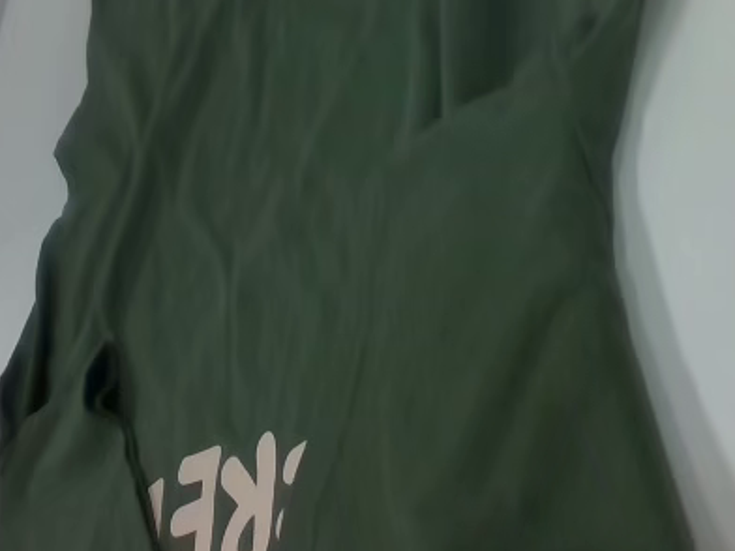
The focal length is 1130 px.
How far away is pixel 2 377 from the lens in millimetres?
663

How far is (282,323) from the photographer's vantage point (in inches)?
17.05

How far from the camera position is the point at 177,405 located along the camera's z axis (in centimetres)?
48.9

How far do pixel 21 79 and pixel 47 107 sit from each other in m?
0.145

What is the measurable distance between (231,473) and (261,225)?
0.112 m

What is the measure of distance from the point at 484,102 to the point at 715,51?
8.9cm

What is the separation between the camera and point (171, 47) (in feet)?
2.197

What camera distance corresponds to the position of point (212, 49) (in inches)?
24.08

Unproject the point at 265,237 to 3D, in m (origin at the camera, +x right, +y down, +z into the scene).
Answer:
(-0.043, -0.016, 0.475)

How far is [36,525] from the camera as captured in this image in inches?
21.79

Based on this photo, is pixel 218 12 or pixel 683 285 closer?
pixel 683 285

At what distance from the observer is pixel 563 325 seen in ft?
0.964

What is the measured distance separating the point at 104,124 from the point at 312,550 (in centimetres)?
43.8

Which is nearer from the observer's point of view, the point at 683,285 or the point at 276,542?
the point at 683,285

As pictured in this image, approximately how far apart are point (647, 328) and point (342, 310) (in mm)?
141

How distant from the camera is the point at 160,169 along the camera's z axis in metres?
0.608

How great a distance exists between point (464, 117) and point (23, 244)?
526 millimetres

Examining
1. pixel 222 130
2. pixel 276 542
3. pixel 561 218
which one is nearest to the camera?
pixel 561 218

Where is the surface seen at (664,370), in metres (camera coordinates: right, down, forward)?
(0.070, 0.022, 0.269)

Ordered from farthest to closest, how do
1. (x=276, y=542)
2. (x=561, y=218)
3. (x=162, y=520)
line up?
(x=162, y=520)
(x=276, y=542)
(x=561, y=218)

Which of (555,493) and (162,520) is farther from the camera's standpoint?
(162,520)

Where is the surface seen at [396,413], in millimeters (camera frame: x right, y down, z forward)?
(9, 42, 342)

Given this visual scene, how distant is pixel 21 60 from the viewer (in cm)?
106.0
